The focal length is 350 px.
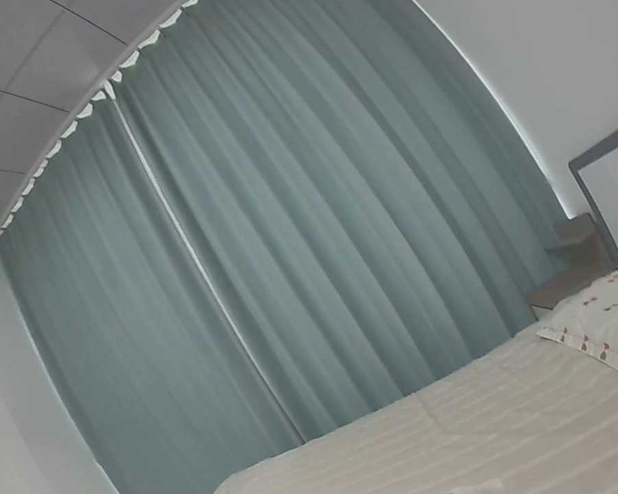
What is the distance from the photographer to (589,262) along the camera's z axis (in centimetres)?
123.1

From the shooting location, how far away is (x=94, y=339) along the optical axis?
212.6 centimetres

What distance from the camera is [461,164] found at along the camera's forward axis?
5.168ft

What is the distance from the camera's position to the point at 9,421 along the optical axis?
180.0 centimetres

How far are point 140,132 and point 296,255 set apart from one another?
1.247m

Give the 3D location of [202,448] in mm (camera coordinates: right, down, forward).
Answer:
(-665, 1182, 1859)

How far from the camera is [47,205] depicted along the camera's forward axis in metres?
2.323

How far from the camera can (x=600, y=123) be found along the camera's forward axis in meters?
0.885

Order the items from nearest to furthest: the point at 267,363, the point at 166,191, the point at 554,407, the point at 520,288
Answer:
the point at 554,407 → the point at 520,288 → the point at 267,363 → the point at 166,191

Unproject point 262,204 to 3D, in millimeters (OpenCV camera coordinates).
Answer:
(-231, -215, 1804)

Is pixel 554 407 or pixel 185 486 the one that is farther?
pixel 185 486

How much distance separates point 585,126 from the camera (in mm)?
970

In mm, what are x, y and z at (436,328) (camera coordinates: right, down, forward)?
(584, 351, 1529)

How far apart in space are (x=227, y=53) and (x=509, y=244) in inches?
69.36

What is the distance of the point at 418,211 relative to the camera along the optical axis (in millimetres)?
1595

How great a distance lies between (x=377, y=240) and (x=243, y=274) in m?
0.693

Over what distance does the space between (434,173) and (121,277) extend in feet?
6.044

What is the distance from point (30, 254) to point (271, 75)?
7.151 ft

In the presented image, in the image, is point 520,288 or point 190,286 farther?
point 190,286

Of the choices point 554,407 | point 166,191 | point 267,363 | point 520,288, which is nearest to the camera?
point 554,407

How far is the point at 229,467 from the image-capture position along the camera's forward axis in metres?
1.794

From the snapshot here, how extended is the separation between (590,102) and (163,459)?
2.765 m
